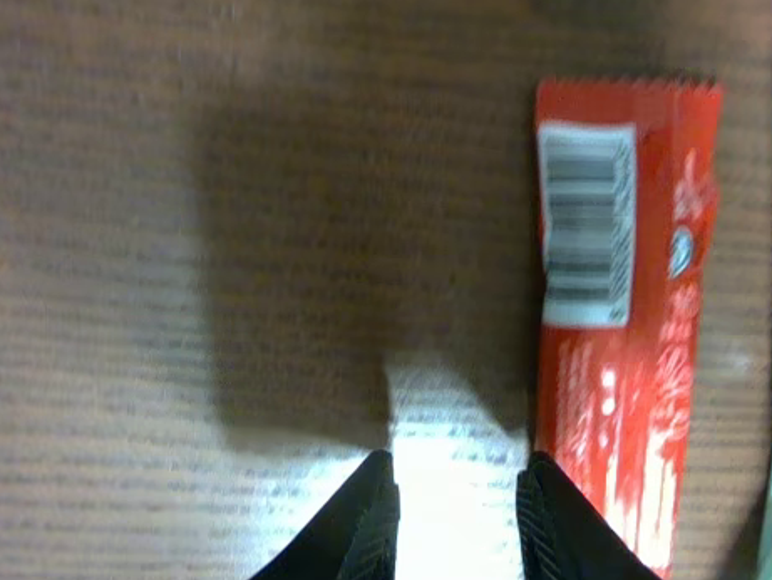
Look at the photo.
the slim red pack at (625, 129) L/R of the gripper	right
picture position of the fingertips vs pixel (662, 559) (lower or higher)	higher
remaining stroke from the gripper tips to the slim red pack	0.8 in
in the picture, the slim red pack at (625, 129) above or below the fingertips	above
